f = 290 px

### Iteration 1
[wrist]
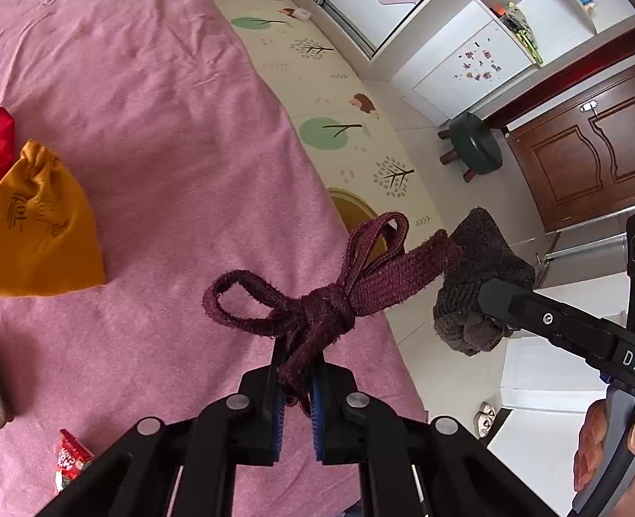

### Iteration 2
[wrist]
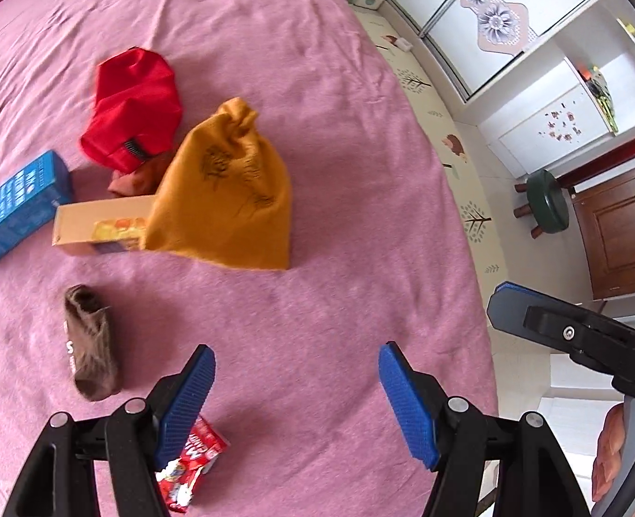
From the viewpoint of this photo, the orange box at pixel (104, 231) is 17.3 cm away.
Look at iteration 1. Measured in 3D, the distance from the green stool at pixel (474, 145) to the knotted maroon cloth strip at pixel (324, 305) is 143.0 cm.
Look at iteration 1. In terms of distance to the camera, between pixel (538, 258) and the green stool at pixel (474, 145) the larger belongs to pixel (538, 258).
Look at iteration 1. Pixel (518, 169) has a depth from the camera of 196.0 cm.
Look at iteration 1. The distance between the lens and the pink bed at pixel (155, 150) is 25.0 cm.
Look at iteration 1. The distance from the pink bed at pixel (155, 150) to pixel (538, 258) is 209.8 cm.
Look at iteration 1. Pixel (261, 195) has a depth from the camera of 28.9 cm.
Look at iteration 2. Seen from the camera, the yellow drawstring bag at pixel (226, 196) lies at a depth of 19.5 cm.
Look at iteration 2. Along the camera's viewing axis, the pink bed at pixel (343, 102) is 32.8 cm out.
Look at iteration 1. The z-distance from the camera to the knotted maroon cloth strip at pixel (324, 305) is 10.0 cm.
